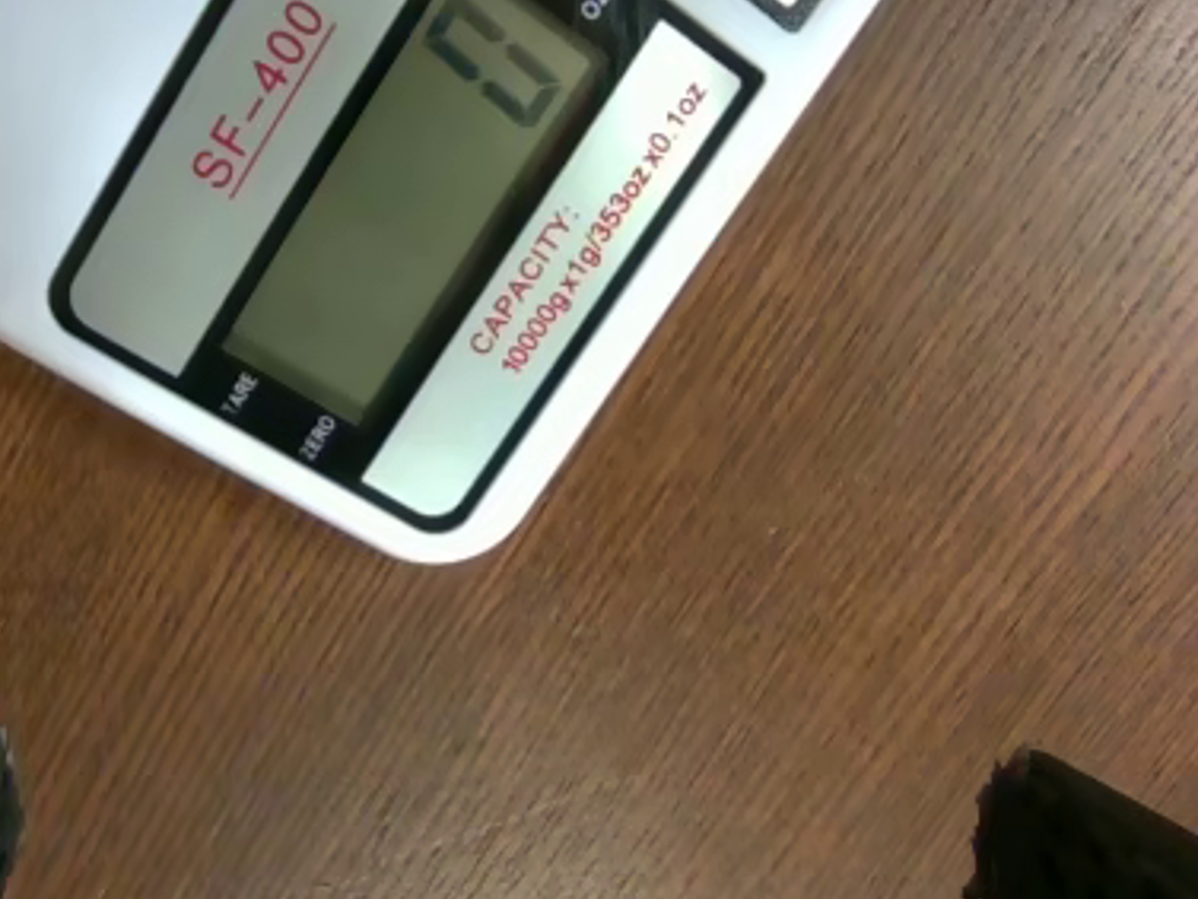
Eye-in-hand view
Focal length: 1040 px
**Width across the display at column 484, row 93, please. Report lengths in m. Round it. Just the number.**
0.02

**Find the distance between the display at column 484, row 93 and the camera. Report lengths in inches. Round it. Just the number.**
5

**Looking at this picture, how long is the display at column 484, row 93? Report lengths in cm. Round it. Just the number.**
5

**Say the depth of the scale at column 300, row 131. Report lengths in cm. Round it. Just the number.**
11

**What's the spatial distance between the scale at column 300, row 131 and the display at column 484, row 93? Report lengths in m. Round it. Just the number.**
0.02

